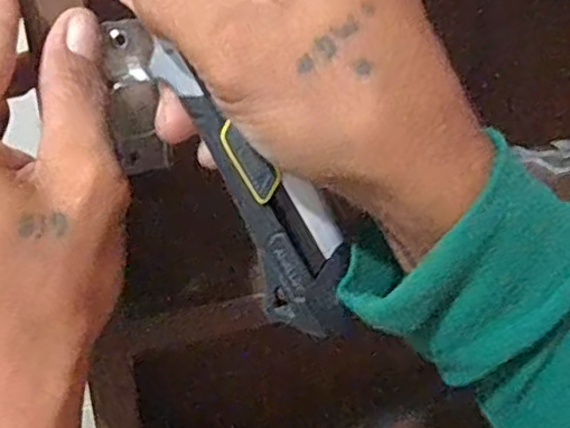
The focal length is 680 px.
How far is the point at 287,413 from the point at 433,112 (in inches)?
15.35

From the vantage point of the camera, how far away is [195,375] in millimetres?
532

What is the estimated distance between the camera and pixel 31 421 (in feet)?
0.666

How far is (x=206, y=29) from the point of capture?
0.205 m

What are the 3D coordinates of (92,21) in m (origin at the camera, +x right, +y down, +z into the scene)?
(-0.071, -0.071, 0.256)

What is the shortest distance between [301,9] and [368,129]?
40 mm

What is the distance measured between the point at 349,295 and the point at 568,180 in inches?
11.07

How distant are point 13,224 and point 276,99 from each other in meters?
0.089

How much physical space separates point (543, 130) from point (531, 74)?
0.165 feet

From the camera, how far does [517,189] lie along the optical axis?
221 millimetres

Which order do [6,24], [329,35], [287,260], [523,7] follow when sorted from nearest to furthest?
[329,35] < [6,24] < [287,260] < [523,7]

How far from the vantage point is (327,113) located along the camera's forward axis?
203mm

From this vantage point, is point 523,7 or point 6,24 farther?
point 523,7

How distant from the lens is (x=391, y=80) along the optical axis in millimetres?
201

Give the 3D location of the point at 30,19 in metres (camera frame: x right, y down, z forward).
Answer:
(-0.093, -0.070, 0.252)

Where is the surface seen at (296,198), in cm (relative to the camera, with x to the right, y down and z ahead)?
(0.4, -0.5, 25.0)

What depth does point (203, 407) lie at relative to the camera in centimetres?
52.7

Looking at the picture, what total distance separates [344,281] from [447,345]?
0.045 meters

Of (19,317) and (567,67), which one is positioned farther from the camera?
(567,67)

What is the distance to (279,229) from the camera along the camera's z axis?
25.5cm

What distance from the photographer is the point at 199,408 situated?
527 millimetres

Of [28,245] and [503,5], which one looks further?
[503,5]

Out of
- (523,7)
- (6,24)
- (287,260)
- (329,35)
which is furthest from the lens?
(523,7)
